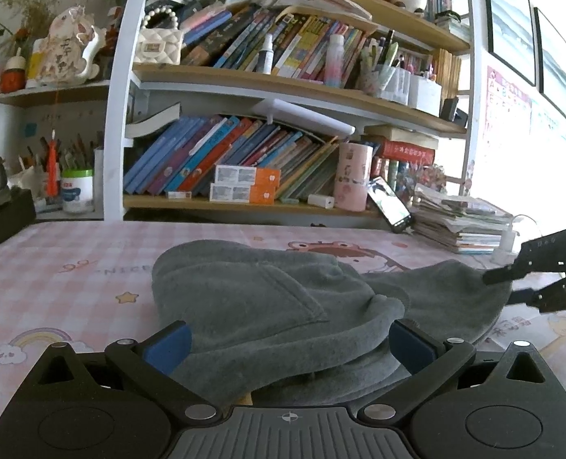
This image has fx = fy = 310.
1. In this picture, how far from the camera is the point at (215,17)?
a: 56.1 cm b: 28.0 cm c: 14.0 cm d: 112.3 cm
a: 56.1 cm
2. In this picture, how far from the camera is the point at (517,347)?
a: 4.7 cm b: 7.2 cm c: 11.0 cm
b: 7.2 cm
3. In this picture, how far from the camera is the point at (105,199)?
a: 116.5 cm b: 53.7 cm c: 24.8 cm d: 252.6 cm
b: 53.7 cm
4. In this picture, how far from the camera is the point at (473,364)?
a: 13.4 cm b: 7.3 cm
b: 7.3 cm
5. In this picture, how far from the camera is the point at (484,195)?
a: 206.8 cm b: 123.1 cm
b: 123.1 cm
